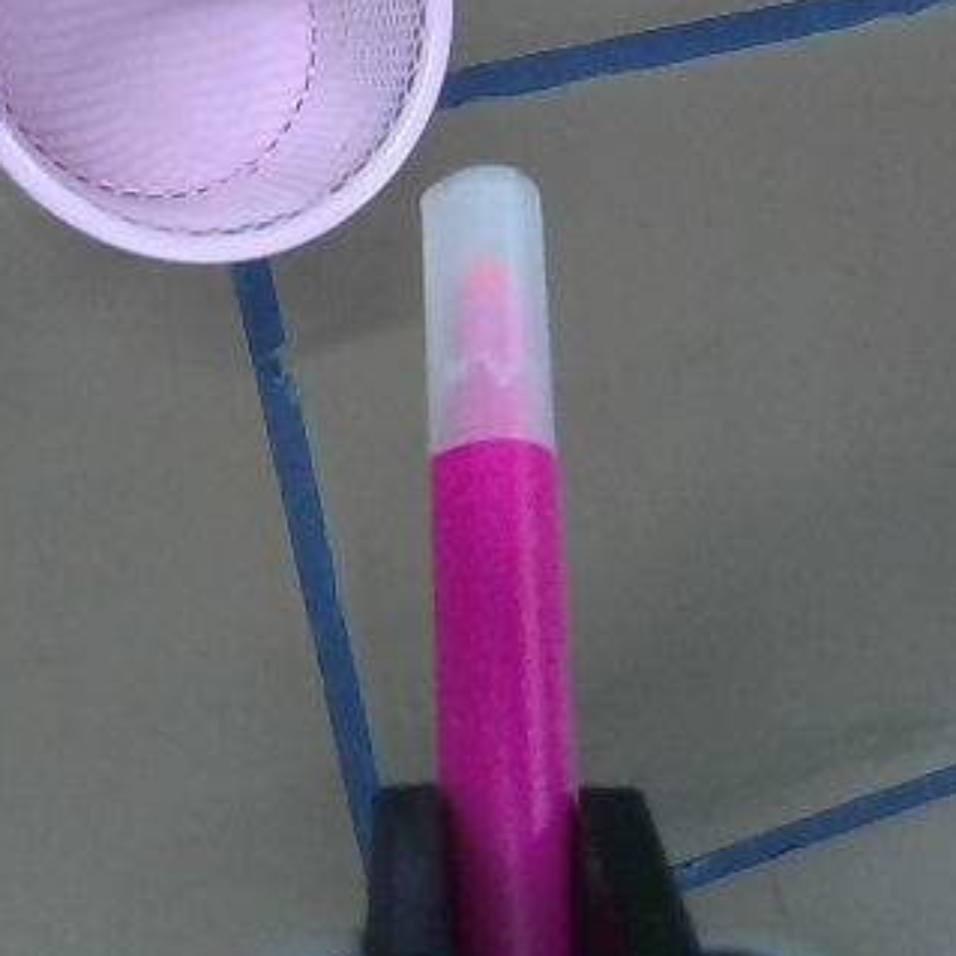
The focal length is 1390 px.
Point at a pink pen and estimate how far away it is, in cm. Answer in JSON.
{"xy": [489, 349], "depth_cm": 16.8}
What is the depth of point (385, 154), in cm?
25.8
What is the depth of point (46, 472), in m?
0.35
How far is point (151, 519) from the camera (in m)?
0.36
